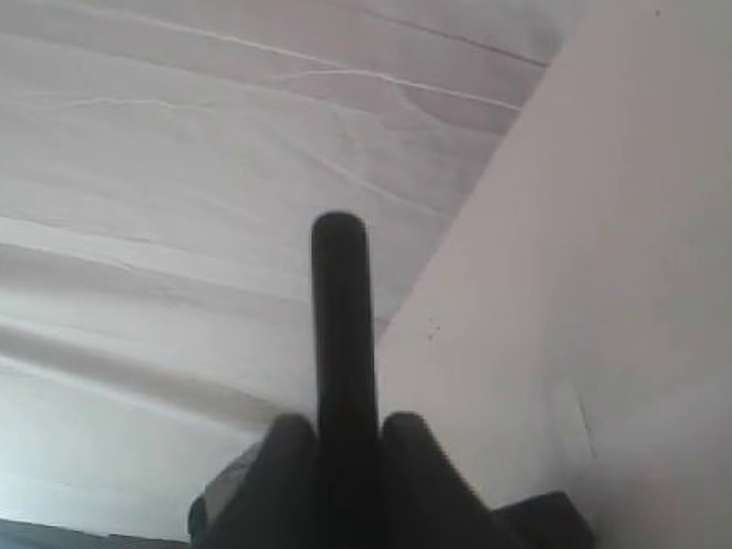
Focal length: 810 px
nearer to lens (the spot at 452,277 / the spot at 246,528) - the spot at 246,528
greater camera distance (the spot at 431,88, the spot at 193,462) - the spot at 193,462
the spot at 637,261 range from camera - 34.5 centimeters
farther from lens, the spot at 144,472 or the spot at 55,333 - the spot at 144,472
